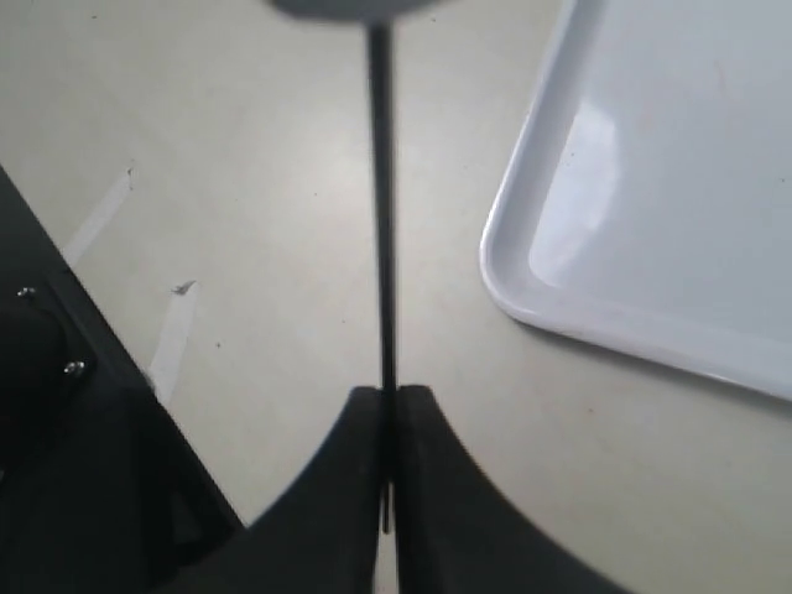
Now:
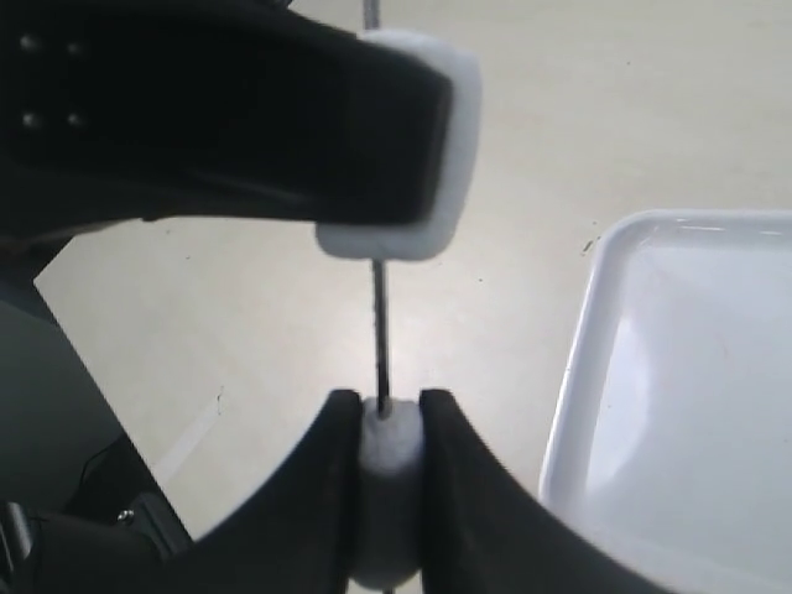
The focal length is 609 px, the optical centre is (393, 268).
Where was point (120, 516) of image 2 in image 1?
[20, 293]
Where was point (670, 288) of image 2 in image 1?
out of view
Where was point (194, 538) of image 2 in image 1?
[109, 317]
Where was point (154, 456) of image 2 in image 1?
[62, 236]
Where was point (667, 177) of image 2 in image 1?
out of view
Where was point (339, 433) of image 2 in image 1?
on the gripper
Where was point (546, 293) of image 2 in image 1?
out of view
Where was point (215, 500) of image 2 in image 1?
[130, 278]
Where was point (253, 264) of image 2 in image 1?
out of view
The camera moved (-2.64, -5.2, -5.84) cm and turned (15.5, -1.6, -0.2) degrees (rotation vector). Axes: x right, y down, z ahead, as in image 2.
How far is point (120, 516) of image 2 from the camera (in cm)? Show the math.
Match in image 1: (20, 293)
Lens distortion: small
With the camera's turn undone = (20, 293) rotated by (-15.5, 1.6, 0.2) degrees = (25, 461)
Shift in x = 25 - 120 = -95 px
Pixels from centre = 25 - 393 = -368 px
Depth = (focal length · move right - pixels from centre · move ahead) / shift = (609 · (-2.64) - (-368) · (-5.84)) / (-95) = (-1607.76 - 2149.12) / (-95) = -3756.88 / (-95) = 39.5 cm
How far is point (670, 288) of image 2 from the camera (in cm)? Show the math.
Match in image 1: out of view, so can't triangulate
Estimated depth ≈ 33.4 cm
